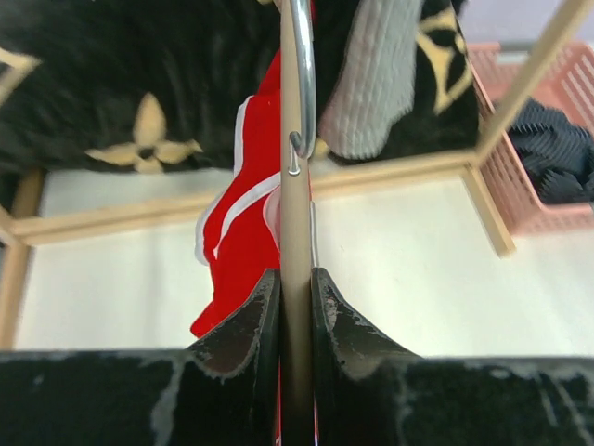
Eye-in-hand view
The depth at the surface at <414, 208> is 54 cm.
The actual distance between the surface at <262, 31> and the surface at <460, 225> is close to 35 cm.
The range from the camera to the surface at <207, 286> is 47 cm.
Looking through the camera, the surface at <460, 225> is about 53 cm away.
